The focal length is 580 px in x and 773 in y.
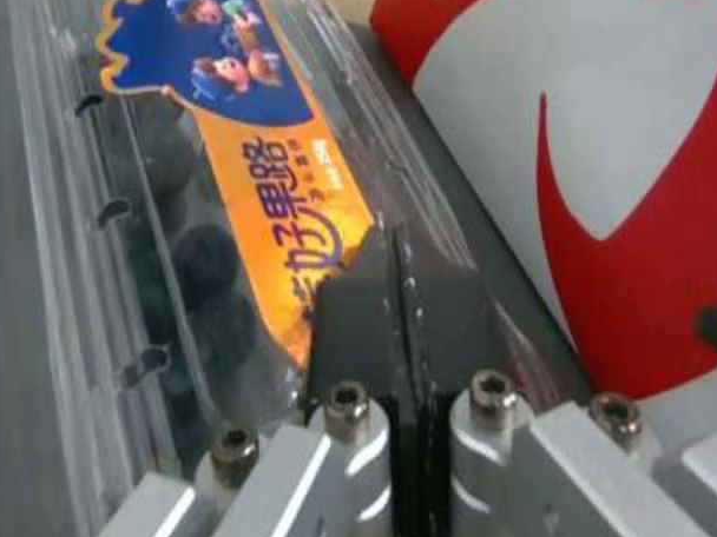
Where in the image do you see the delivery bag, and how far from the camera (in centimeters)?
[676,84], 18.4 centimeters

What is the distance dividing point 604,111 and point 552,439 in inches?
6.01

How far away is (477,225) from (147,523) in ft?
0.647

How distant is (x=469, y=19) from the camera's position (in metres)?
0.268

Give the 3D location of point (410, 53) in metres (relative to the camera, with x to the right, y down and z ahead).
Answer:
(0.029, -0.089, 0.310)

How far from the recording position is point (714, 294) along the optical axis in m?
0.175

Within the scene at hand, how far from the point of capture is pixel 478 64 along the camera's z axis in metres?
0.263

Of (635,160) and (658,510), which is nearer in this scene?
(658,510)

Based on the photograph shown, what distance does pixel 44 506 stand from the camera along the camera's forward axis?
4.52 inches

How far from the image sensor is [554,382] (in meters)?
0.208

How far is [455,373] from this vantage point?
10.3 centimetres

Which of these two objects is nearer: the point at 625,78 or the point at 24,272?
the point at 24,272

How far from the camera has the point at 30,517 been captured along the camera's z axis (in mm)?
112

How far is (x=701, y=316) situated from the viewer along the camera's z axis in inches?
6.09

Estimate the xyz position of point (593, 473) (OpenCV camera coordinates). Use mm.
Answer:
(31, 20, 77)

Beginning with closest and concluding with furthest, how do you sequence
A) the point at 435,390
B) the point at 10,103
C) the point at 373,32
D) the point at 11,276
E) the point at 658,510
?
the point at 658,510 < the point at 435,390 < the point at 11,276 < the point at 10,103 < the point at 373,32

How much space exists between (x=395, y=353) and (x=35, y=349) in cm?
8.6

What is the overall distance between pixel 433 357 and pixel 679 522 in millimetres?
44
